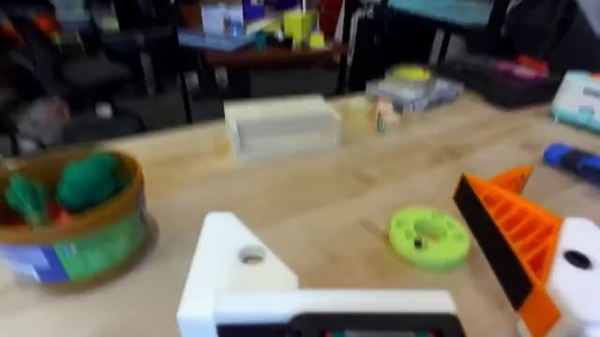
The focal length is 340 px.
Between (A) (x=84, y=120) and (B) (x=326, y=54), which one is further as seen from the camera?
(A) (x=84, y=120)

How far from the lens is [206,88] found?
9.859 feet

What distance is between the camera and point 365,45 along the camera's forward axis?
259.2 centimetres

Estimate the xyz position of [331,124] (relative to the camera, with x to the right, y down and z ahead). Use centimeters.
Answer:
(5.8, -8.0, 58.1)

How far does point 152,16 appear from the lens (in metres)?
3.060

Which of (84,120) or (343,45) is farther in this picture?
(84,120)

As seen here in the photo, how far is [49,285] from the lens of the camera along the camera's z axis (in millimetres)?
313

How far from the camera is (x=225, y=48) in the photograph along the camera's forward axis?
1468mm

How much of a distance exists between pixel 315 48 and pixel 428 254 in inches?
54.40

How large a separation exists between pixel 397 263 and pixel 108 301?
0.294m

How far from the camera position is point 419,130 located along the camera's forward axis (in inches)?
25.84

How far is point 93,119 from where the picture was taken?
2.582 metres

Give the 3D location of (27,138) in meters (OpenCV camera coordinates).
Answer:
(-1.639, -0.206, 2.073)

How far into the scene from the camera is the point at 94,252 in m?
0.305

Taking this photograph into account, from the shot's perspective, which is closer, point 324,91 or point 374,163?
point 374,163

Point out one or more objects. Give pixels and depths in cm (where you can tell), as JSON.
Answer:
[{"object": "bucket", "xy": [76, 220], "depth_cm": 28.0}, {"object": "green disc", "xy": [430, 237], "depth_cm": 40.9}, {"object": "plain white holder", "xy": [234, 267]}, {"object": "blue screwdriver", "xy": [572, 161], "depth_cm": 52.7}]

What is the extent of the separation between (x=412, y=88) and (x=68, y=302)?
686 millimetres

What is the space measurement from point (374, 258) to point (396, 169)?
0.196m
